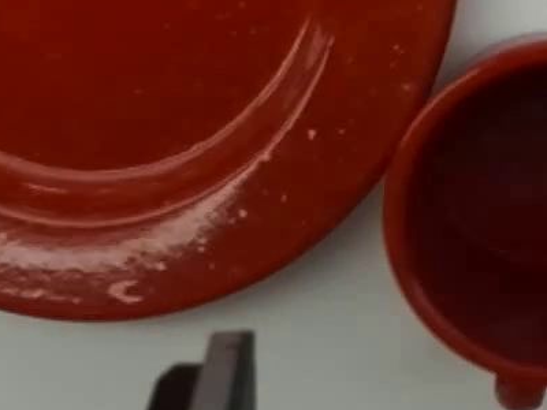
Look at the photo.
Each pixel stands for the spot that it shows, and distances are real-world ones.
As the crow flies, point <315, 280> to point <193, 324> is 2.0 in.
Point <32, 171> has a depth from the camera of 14.3 in.
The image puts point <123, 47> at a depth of 13.6 in.
